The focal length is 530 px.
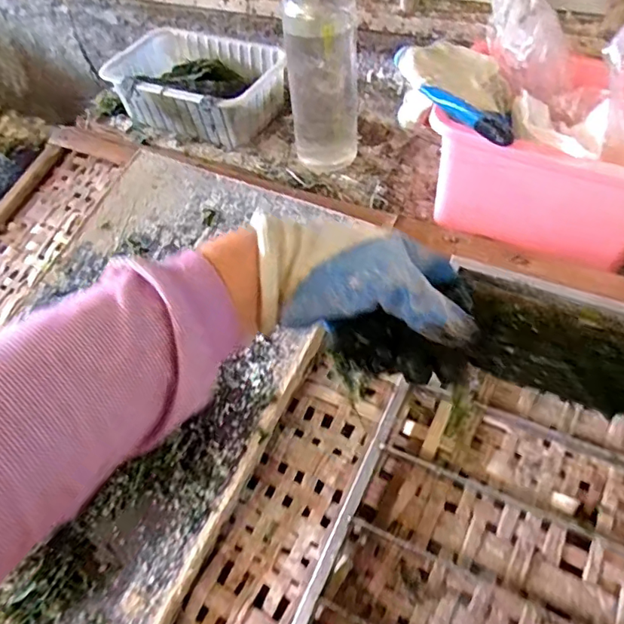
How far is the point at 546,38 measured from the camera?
1.810 ft

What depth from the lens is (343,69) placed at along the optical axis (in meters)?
0.622

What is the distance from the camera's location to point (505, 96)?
0.572 meters

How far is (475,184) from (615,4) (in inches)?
9.54

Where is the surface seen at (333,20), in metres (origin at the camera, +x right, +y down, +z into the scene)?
(0.024, -0.322, 0.583)

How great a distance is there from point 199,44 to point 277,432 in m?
0.671

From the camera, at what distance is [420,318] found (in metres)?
0.306

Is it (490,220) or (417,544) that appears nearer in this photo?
(417,544)

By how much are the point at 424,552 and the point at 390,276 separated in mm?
250

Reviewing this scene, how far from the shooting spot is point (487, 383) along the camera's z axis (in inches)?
18.58

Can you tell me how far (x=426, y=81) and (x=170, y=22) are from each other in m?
0.506

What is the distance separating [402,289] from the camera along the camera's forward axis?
298 millimetres

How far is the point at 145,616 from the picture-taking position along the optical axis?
0.430 m

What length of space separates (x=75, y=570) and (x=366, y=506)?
256 millimetres

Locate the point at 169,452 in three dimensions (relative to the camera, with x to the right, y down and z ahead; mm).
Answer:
(-129, 127, 477)

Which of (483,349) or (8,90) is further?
(8,90)

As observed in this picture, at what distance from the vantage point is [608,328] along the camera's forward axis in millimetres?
316

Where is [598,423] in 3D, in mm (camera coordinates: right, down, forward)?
(241, 94, 445)

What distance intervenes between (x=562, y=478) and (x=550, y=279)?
0.602 ft

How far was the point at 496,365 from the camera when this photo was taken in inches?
12.66

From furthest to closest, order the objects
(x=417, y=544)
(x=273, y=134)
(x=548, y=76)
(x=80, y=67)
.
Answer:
(x=80, y=67) → (x=273, y=134) → (x=548, y=76) → (x=417, y=544)

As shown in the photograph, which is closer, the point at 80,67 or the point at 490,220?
the point at 490,220

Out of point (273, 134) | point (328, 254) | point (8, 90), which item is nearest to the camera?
point (328, 254)
